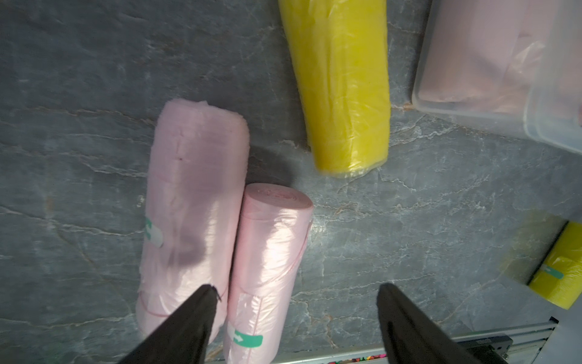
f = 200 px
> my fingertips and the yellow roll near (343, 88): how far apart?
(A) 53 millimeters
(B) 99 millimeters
B
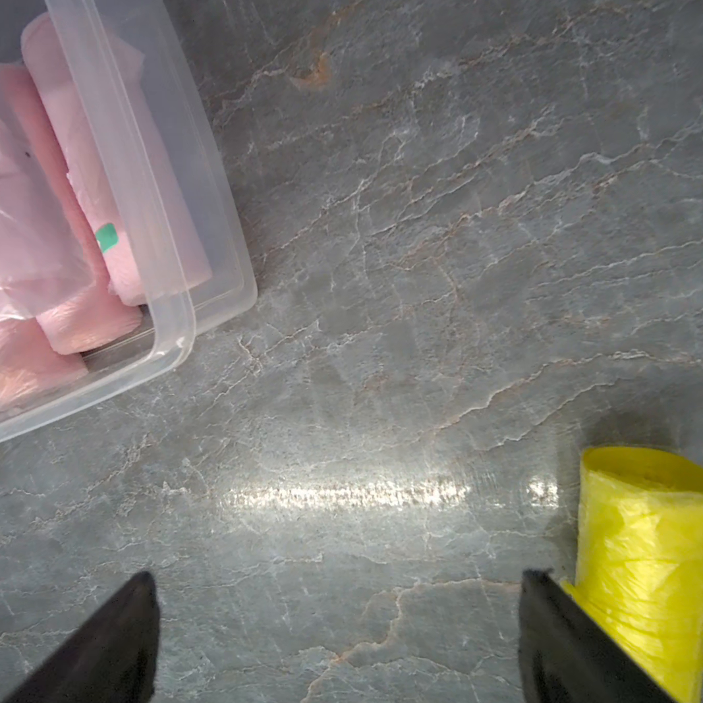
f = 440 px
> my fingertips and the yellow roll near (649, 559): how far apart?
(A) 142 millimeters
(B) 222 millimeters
A
